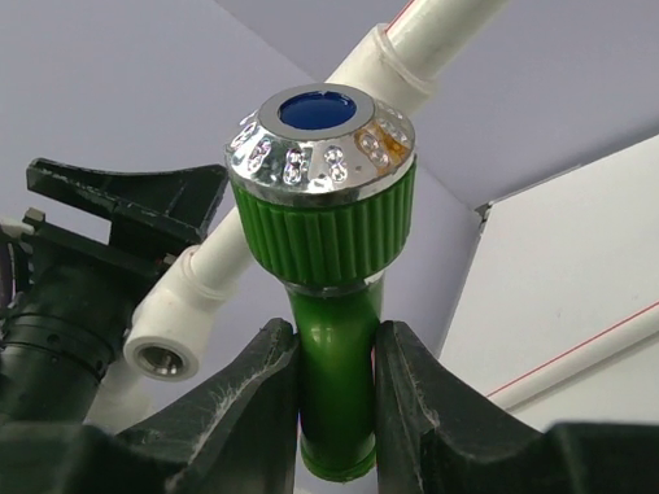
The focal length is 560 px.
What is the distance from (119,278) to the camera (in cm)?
32.2

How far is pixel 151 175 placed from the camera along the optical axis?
338 millimetres

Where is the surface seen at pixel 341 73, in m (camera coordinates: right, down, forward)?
(0.005, -0.064, 0.207)

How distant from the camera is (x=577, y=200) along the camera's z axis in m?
0.72

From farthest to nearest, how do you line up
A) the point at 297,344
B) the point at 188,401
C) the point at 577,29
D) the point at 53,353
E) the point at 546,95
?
the point at 546,95 > the point at 577,29 > the point at 53,353 > the point at 297,344 > the point at 188,401

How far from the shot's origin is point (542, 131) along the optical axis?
76.3 centimetres

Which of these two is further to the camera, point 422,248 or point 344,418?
point 422,248

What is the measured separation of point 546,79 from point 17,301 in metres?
0.63

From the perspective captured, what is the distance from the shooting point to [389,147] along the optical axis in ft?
0.35

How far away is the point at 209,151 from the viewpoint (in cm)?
74.3

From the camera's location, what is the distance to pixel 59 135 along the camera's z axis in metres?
0.65

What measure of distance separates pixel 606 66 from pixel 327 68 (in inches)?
14.69

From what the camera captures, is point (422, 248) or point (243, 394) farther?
point (422, 248)

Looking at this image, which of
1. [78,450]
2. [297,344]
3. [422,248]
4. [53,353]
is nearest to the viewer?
[78,450]

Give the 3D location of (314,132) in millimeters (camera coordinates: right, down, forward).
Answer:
(-3, -22, 109)

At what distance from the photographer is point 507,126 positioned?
2.561 feet

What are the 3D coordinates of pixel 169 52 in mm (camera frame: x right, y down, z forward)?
(-210, -255, 750)

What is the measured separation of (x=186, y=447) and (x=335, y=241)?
0.05 metres

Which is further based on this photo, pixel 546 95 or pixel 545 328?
pixel 546 95

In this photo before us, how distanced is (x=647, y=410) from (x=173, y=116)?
62.3cm

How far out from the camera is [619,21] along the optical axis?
59.4 cm

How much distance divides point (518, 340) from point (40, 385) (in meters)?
0.52

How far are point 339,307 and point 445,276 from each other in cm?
79.9
